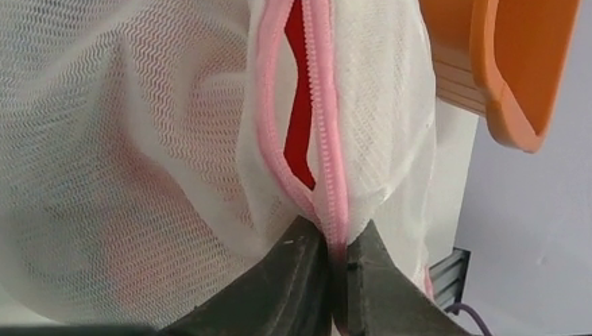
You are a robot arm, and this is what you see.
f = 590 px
camera depth of the point at [565, 136]: 70.7 centimetres
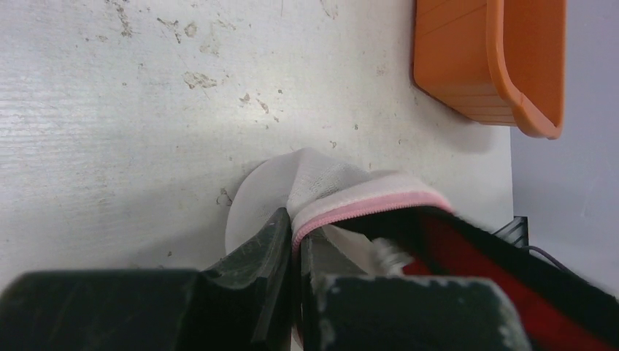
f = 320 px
camera depth of the point at [540, 200]: 65.3 centimetres
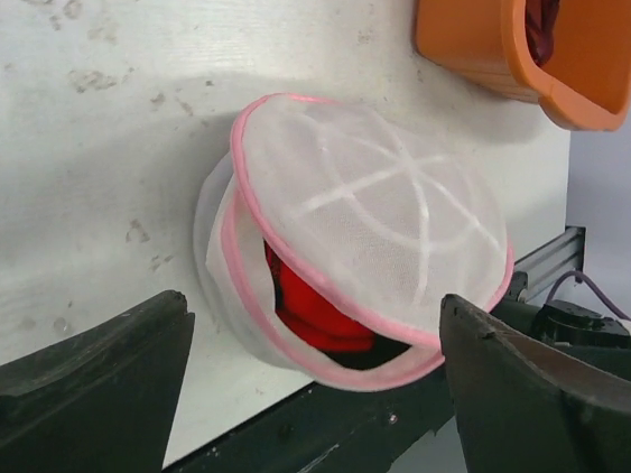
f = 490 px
camera depth of the point at [158, 211]: 27.2 centimetres
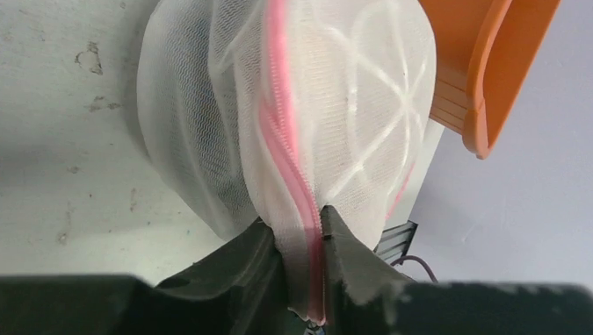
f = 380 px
camera depth of the point at [270, 3]: 11.7 centimetres
